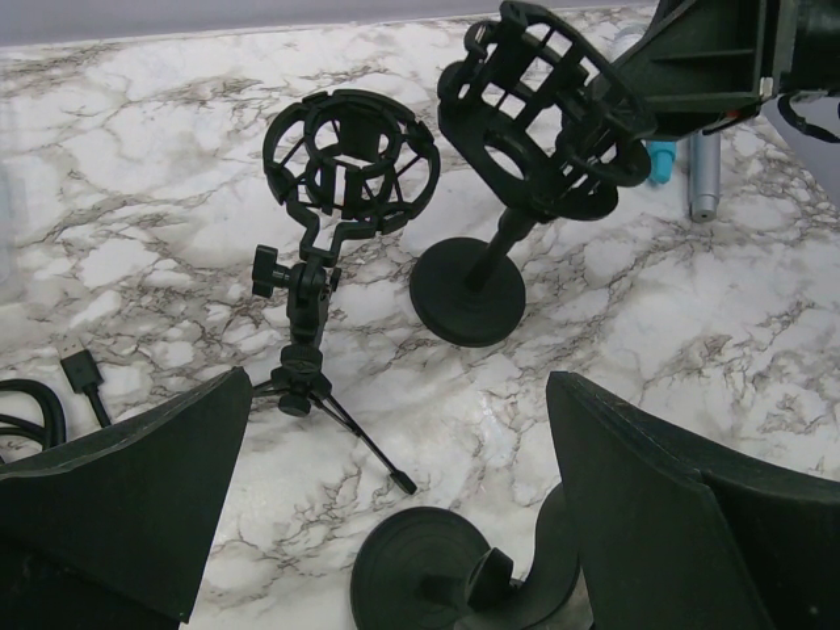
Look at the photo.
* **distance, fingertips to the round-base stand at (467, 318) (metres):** 0.313
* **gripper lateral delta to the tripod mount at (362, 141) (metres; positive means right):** -0.028
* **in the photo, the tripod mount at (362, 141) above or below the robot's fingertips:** above
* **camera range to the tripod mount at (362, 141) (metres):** 0.295
